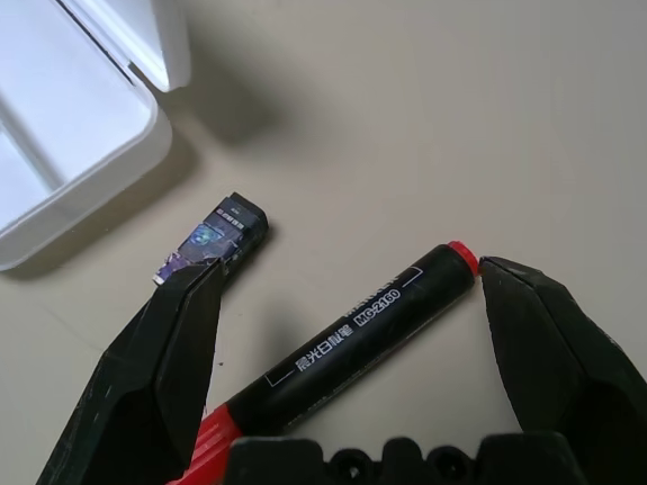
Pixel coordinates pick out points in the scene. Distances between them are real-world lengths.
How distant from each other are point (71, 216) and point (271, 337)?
3.58 inches

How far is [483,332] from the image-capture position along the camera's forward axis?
150 mm

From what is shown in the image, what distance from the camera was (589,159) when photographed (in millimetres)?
176

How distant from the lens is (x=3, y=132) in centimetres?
17.9

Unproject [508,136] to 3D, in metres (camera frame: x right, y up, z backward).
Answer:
(0.075, 0.043, -0.181)

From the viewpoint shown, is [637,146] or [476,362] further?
[637,146]

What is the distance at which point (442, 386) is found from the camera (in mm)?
142

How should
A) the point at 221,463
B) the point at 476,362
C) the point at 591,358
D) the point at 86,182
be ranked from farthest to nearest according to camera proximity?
the point at 86,182 > the point at 476,362 > the point at 221,463 > the point at 591,358

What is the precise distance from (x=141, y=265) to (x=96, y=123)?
0.067 metres

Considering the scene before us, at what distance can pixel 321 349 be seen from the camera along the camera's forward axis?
13.6 cm

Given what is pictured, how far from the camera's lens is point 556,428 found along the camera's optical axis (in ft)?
0.267

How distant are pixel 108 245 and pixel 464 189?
0.445ft

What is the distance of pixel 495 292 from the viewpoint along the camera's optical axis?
111 mm

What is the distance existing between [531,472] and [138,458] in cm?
6.3

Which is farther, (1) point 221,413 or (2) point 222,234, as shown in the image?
(2) point 222,234

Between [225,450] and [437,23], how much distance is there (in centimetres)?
19.9

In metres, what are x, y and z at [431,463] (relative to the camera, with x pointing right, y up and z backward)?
(0.014, -0.029, -0.058)

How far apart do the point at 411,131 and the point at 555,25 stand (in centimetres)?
9.4

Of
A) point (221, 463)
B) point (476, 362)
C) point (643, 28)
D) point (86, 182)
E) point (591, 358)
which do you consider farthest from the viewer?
point (643, 28)

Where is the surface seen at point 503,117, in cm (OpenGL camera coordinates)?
(7.5, 5.2, -18.5)

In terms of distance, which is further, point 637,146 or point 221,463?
point 637,146

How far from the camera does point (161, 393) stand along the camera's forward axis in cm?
7.7

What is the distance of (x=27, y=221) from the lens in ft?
0.522
